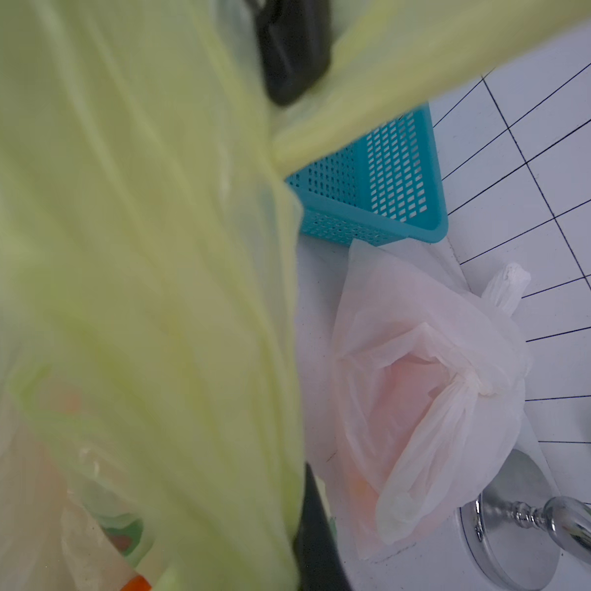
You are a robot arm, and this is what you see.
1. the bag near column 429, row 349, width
0.182 meters
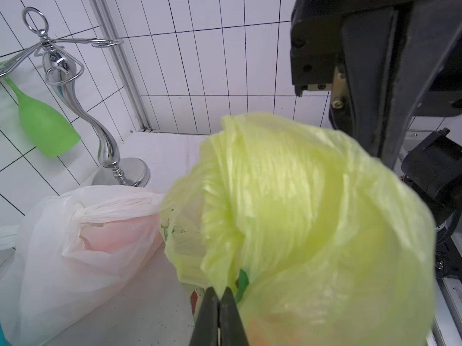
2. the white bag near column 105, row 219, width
0.176 meters
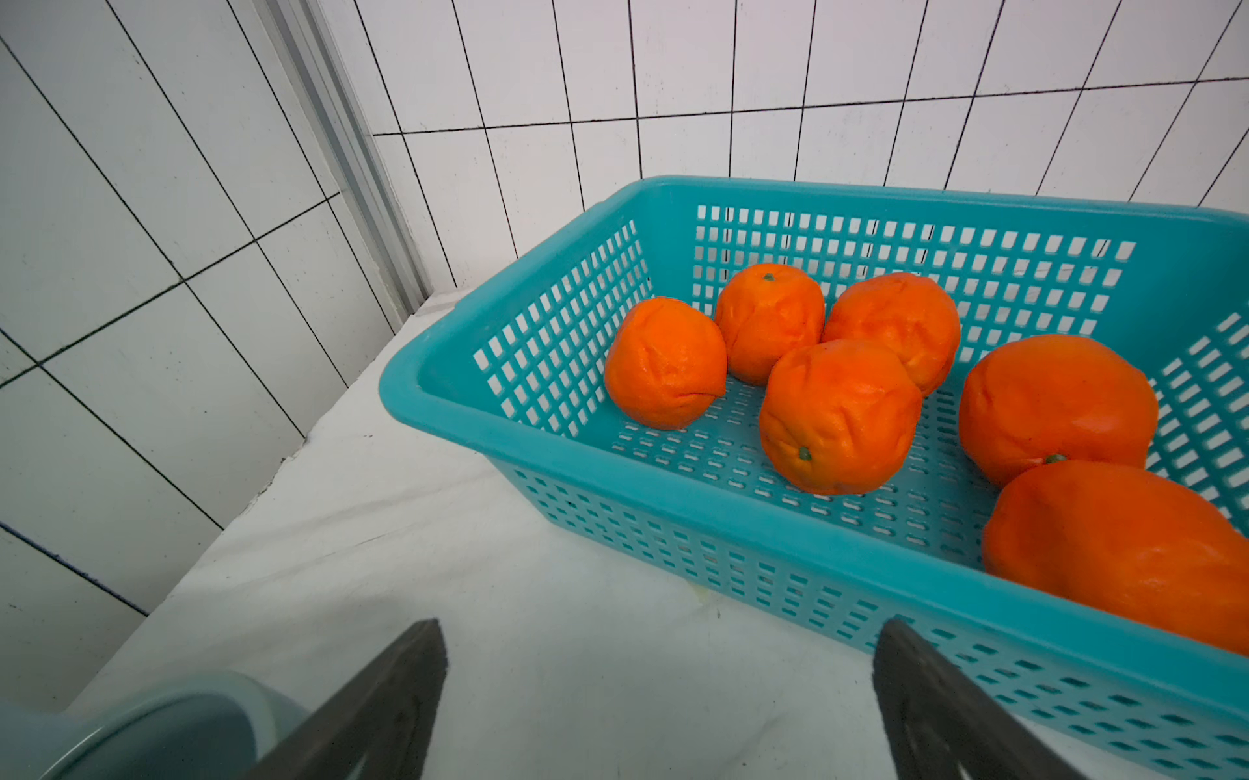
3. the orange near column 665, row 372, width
0.065 meters
